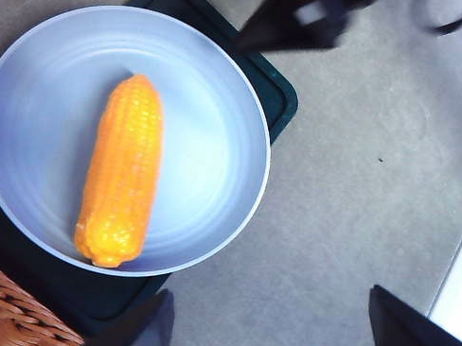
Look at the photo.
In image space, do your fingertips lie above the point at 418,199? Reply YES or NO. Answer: NO
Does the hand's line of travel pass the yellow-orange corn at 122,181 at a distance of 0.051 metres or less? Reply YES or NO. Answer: NO
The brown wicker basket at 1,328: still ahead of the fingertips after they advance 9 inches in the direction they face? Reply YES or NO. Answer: NO
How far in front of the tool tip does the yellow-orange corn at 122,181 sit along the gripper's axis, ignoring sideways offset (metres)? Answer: about 0.163 metres
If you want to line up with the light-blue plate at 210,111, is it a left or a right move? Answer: left
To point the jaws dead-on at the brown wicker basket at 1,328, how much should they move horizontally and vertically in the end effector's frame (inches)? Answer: left: 6.4 inches, down: 3.6 inches
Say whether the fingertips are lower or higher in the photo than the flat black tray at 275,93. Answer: lower
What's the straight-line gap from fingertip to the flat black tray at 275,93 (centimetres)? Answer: about 30.6 centimetres
